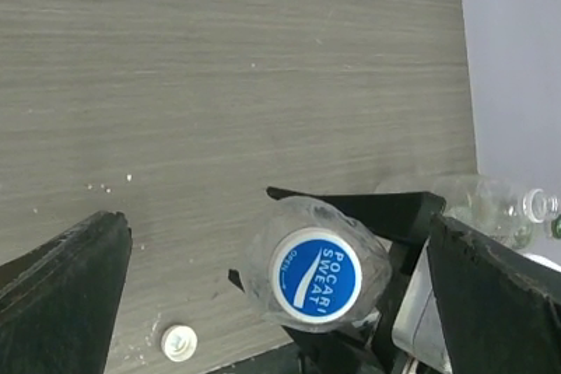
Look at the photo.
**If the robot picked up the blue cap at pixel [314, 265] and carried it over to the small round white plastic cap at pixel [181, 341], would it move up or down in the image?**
Down.

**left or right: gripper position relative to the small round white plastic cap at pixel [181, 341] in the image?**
Right.

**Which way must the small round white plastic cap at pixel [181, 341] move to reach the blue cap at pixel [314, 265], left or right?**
Right.

